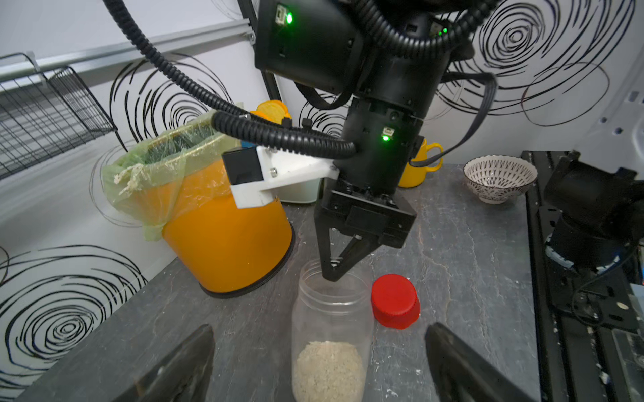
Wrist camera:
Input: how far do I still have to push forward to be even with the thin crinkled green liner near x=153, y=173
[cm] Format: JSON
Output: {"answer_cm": 21.8}
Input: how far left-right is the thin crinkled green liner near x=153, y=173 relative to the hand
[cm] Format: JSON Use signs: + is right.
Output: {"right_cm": -21.8}
